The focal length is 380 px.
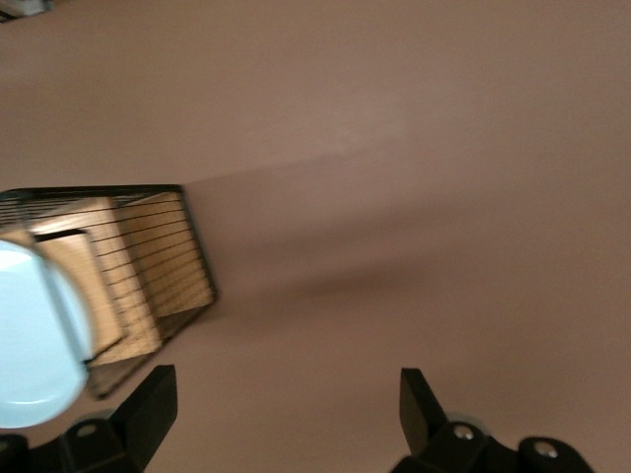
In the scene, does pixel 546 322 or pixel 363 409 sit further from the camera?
pixel 363 409

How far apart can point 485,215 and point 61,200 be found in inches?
17.27

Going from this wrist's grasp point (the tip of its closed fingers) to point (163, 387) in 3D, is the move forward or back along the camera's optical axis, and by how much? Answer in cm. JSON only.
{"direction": "back", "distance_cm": 2.9}

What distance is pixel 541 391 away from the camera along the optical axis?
1.603ft

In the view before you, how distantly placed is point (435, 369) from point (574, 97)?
36.8cm

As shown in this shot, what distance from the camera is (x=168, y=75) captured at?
0.475 m

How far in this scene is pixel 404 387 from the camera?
0.141 m

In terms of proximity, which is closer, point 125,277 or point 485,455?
point 485,455

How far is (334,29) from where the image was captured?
0.448 m

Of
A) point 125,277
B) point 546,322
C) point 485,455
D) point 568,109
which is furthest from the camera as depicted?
point 546,322

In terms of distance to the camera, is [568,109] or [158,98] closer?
[568,109]

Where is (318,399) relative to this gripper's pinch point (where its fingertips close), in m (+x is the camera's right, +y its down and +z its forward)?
(0.012, 0.162, 0.357)

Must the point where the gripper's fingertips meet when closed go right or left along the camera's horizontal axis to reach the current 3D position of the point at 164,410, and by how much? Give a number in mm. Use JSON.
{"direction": "left", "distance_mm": 45}

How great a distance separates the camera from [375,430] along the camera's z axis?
0.519 meters

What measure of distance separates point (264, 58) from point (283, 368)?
0.400m

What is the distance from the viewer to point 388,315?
49.3 cm

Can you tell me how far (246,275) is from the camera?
0.505m

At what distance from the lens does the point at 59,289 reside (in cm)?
34.7

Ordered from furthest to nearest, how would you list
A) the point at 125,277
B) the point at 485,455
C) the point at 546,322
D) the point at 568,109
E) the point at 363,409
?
the point at 363,409 → the point at 546,322 → the point at 568,109 → the point at 125,277 → the point at 485,455

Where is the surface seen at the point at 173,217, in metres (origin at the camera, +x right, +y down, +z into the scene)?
(-0.173, -0.025, 0.454)

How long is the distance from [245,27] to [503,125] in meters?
0.330

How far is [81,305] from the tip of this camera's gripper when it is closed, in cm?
28.0

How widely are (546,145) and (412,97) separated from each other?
16.7cm

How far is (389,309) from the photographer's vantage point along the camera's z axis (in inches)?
19.38

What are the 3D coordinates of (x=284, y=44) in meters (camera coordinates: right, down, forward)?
(-0.040, -0.233, 0.457)

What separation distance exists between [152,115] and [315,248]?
0.270m

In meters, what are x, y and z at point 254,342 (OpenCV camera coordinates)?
(-0.086, 0.142, 0.518)
